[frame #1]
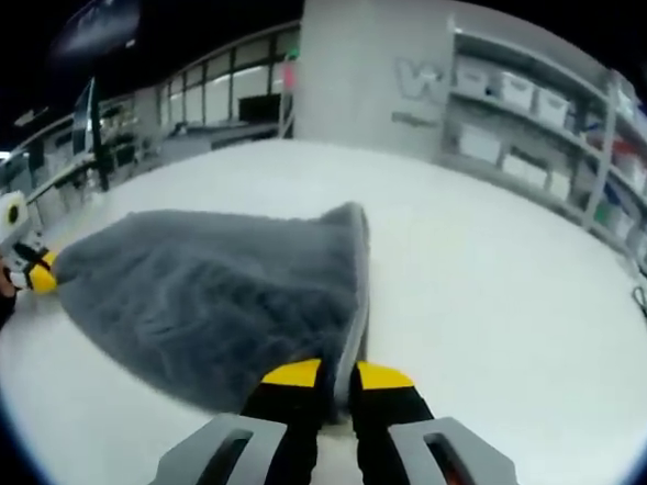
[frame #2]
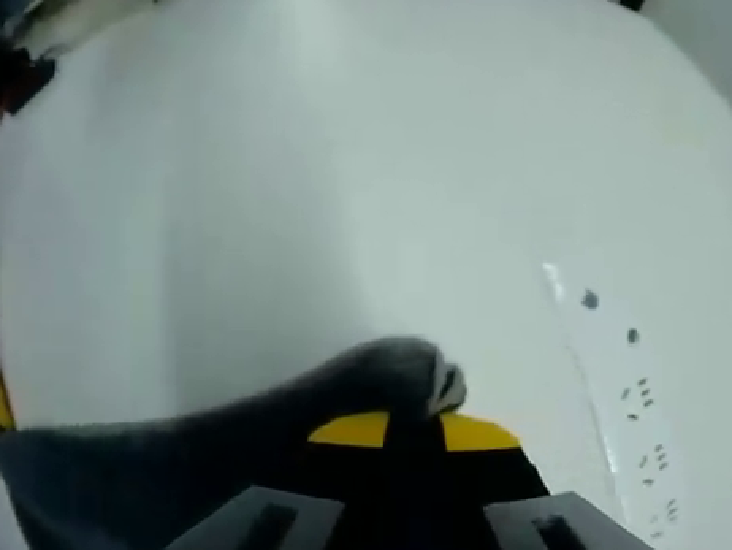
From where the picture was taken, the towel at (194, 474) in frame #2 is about 9.9 cm away.
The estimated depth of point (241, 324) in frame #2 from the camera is 13.6 cm.
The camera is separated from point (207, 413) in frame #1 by 9.0 cm.
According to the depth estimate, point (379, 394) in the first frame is 7.2 cm from the camera.
